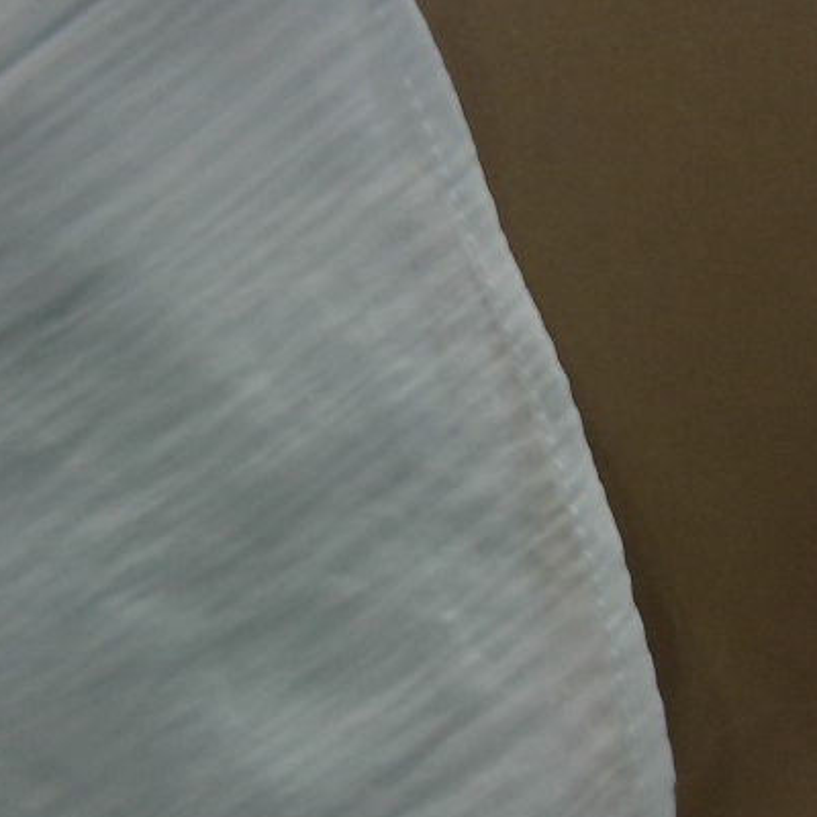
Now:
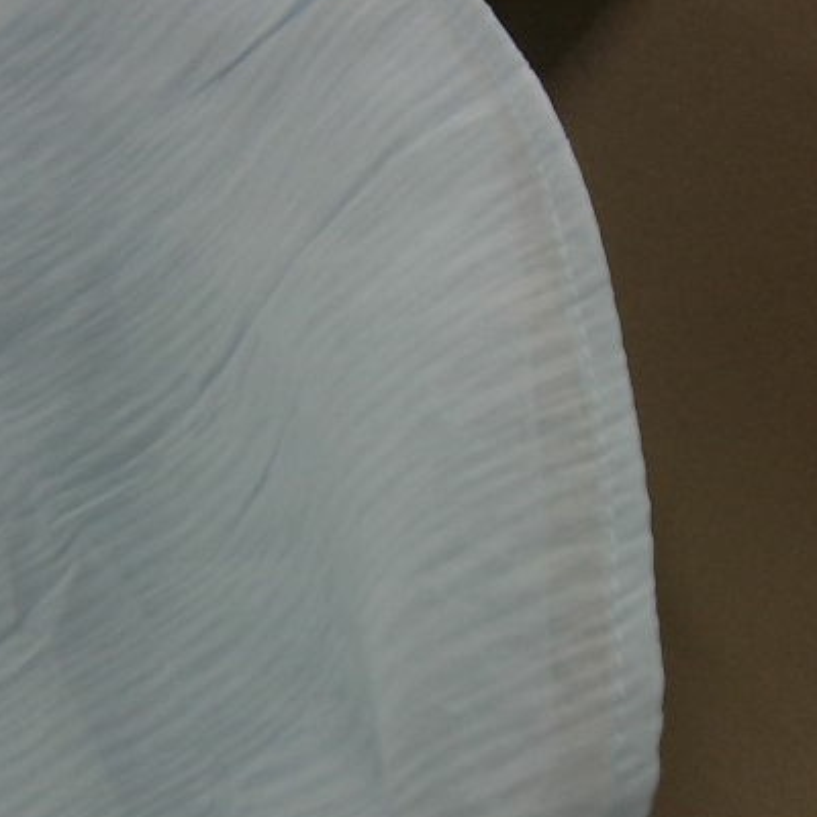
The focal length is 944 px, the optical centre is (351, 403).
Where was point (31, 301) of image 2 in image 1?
out of view
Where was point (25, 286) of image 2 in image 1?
out of view
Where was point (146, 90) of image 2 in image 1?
out of view
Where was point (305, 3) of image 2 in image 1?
out of view
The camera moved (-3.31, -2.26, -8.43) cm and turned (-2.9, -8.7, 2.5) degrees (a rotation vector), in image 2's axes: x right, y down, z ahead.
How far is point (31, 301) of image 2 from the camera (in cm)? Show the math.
Match in image 1: out of view, so can't triangulate
Depth by eye ≈ 24.2 cm
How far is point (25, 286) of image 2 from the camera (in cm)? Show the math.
Match in image 1: out of view, so can't triangulate
Depth by eye ≈ 24.2 cm
